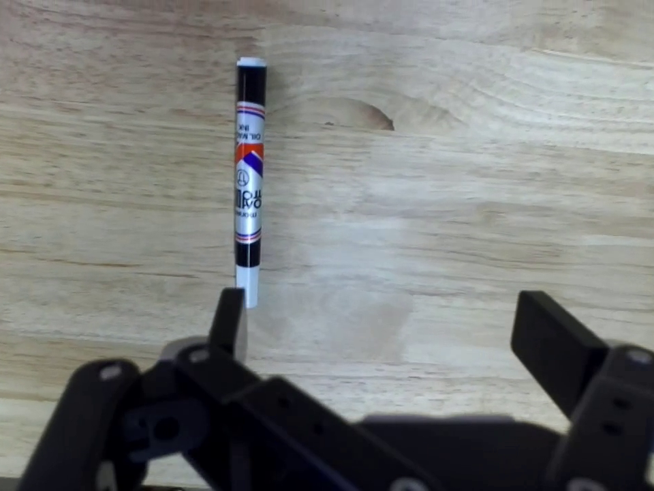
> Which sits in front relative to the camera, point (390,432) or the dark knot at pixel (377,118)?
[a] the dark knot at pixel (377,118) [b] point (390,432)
[b] point (390,432)
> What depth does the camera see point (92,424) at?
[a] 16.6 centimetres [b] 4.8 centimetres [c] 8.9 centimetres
[c] 8.9 centimetres
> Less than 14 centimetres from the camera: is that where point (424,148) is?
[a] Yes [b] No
[b] No
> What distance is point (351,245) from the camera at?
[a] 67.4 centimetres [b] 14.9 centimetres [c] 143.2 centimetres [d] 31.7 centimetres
[d] 31.7 centimetres
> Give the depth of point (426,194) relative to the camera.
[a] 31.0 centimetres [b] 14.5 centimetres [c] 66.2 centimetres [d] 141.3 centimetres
[a] 31.0 centimetres
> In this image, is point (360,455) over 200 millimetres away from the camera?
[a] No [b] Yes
[a] No
